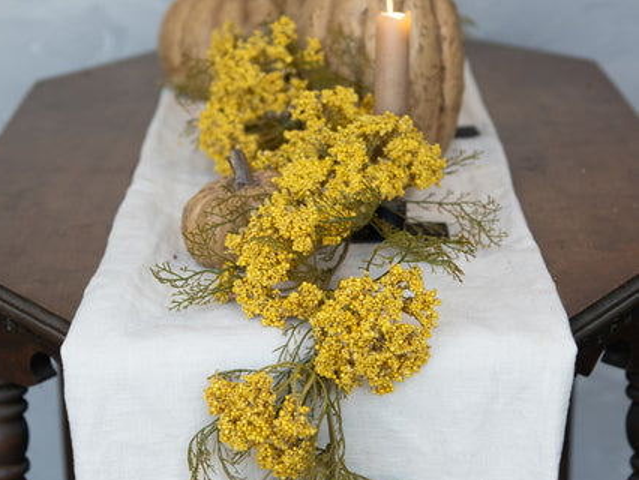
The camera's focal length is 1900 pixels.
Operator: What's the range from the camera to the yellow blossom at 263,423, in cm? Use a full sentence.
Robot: The z-distance from the camera to the yellow blossom at 263,423 is 152.2 cm.
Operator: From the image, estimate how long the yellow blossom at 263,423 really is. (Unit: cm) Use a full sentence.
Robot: End to end, the yellow blossom at 263,423 spans about 10.4 cm.
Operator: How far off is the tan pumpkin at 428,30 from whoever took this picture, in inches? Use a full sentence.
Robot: In camera coordinates, the tan pumpkin at 428,30 has a depth of 76.6 in.
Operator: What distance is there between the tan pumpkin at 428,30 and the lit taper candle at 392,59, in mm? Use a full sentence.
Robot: The straight-line distance between the tan pumpkin at 428,30 and the lit taper candle at 392,59 is 198 mm.
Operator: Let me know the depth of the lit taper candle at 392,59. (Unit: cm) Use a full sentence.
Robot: The lit taper candle at 392,59 appears at a camera distance of 176.1 cm.
